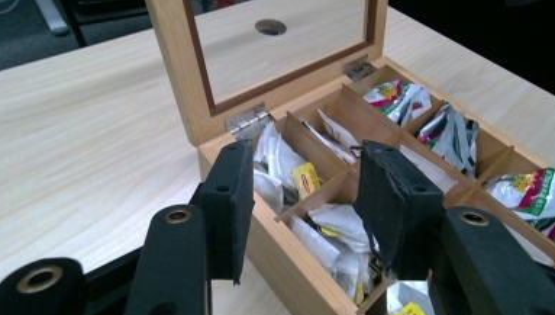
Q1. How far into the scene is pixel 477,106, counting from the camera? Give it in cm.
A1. 41.6 cm

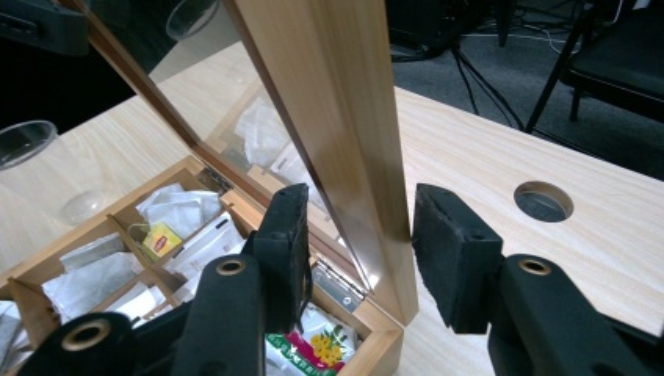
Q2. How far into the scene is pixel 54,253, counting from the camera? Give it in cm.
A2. 24.3 cm

